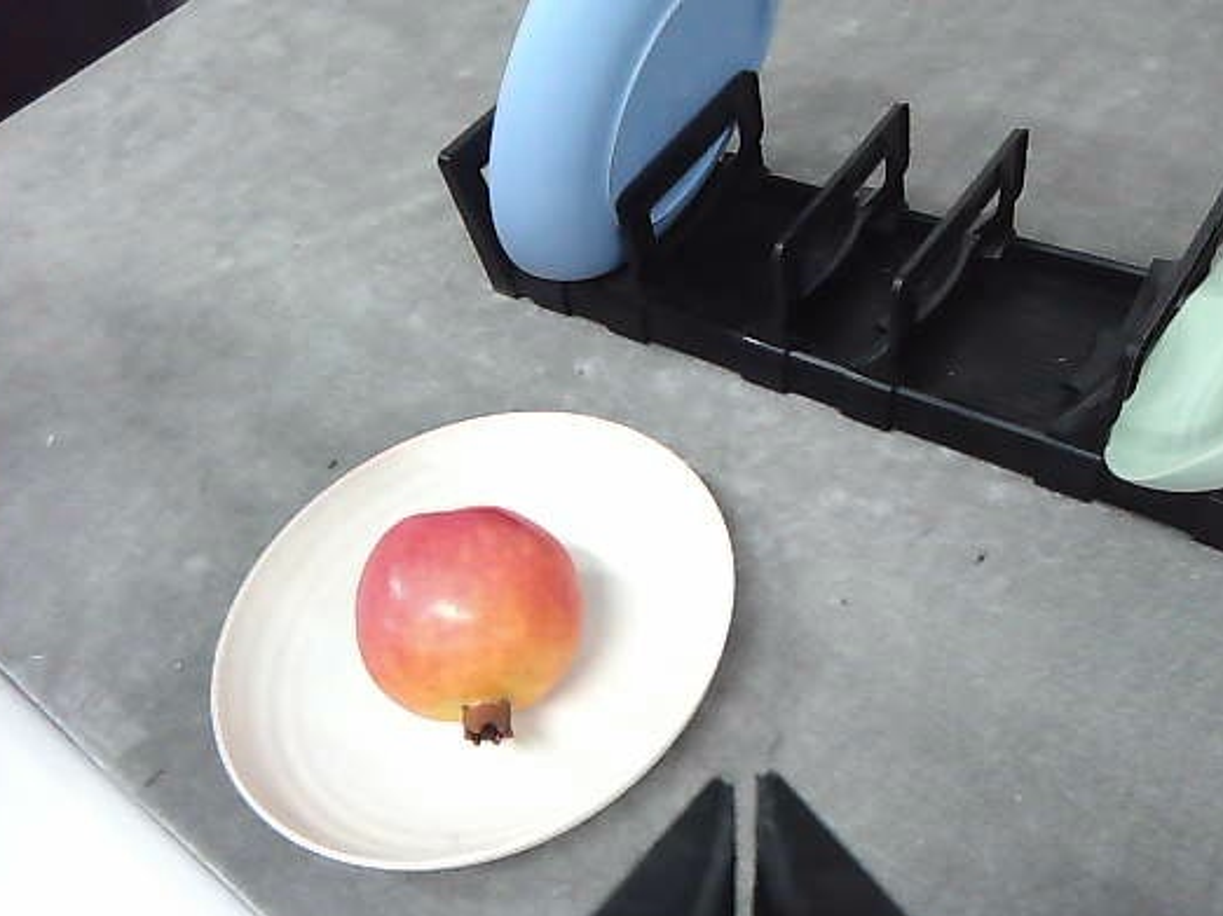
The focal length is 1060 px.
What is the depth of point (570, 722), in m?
0.391
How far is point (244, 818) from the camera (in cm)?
39.4
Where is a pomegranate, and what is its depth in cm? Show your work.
Pixel: (469, 612)
Opposite edges: (361, 574), (574, 654)
Size in pixels = √((574 − 361)² + (654 − 574)²) = 228 px
Physical size ≈ 7.6 cm
Depth = focal length × physical size / size in pixels = 1060 × 7.6 / 228 = 35.3 cm
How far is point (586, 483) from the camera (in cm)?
44.7
